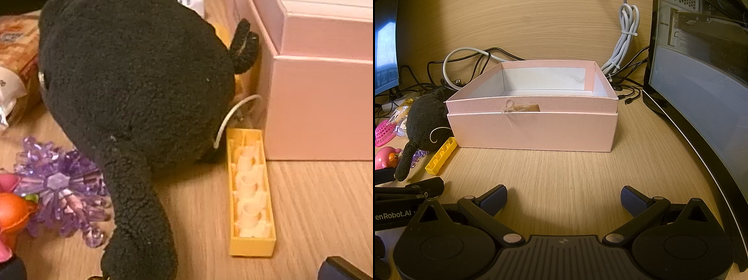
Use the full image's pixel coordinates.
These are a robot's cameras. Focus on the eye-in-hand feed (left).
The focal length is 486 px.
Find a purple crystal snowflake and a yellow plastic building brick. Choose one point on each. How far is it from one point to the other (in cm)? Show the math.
Purple crystal snowflake: at (62, 191), depth ≈ 18.4 cm
Yellow plastic building brick: at (252, 197), depth ≈ 17.6 cm
Difference across the image ≈ 7.2 cm
Depth difference = 18.4 - 17.6 = 0.8 cm
Distance = √(difference across the image² + depth difference²) = √(7.2² + 0.8²) = 7.2 cm
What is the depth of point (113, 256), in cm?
13.2
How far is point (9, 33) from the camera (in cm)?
23.8
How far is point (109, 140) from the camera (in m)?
0.16
